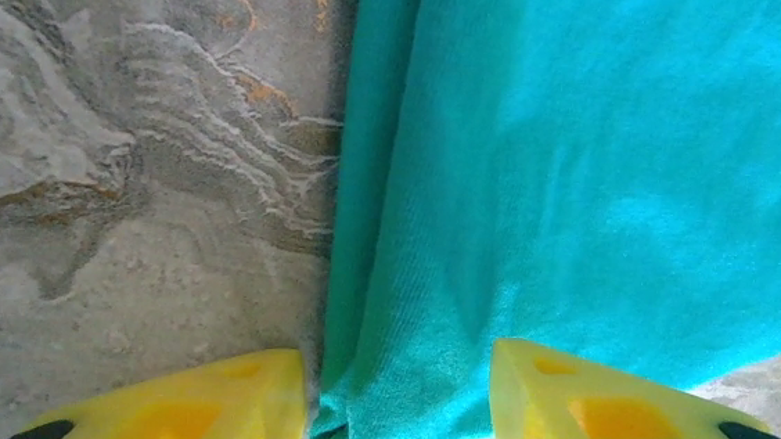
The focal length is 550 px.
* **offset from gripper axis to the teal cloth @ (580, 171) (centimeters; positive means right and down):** [3.5, -2.6]
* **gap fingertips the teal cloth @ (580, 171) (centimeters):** 5.0
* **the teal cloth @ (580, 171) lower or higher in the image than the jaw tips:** higher
